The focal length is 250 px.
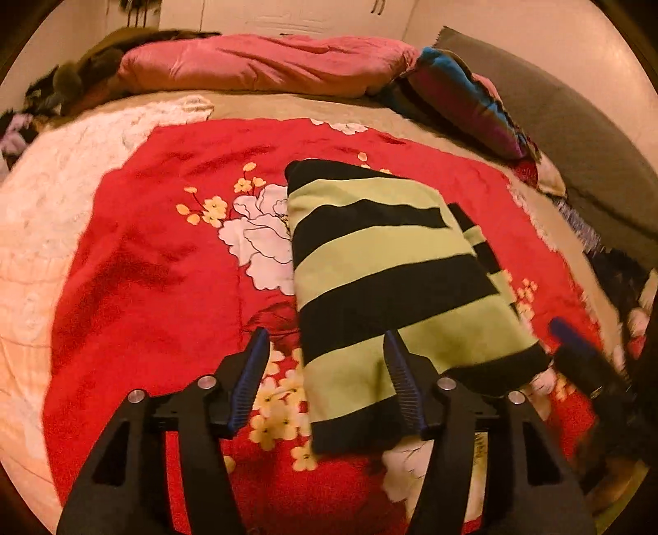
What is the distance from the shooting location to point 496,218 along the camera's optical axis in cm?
39.5

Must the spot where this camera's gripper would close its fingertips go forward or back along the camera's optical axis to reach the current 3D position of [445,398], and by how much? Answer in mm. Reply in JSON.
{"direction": "back", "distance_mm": 64}

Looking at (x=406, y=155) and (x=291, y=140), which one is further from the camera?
(x=406, y=155)

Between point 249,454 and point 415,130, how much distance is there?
0.766 meters

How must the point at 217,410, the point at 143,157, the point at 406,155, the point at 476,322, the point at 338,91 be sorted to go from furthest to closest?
the point at 338,91 > the point at 406,155 > the point at 143,157 > the point at 476,322 > the point at 217,410

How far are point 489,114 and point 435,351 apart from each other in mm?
796

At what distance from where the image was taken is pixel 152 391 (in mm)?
137

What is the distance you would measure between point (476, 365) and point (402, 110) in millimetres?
794

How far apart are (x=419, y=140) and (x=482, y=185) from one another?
205 mm

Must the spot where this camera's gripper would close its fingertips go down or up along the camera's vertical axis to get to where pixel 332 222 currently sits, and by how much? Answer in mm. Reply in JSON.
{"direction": "up", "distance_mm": 74}

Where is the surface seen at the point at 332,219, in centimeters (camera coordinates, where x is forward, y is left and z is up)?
(20.2, -0.4, 4.2)

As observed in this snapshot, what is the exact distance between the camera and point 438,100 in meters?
0.562

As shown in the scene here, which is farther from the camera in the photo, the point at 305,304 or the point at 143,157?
the point at 143,157

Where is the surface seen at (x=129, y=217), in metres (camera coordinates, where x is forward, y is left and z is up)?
(0.179, 0.185, 0.050)

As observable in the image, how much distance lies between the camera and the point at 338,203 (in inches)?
8.37

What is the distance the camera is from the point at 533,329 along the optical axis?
0.841 feet

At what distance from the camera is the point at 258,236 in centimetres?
25.0

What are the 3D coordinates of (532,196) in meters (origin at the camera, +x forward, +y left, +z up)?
(0.604, -0.683, 0.249)

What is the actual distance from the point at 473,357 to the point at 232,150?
362 mm

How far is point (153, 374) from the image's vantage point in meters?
0.145

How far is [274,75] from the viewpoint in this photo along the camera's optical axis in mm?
511

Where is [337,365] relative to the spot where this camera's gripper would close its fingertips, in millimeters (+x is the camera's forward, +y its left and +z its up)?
(13, -6, -22)

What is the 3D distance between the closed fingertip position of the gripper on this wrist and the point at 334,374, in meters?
0.030

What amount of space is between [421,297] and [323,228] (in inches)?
3.72

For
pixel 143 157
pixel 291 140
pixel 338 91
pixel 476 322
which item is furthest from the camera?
pixel 338 91

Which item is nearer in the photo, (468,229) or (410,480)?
(410,480)

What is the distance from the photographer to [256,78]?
505mm
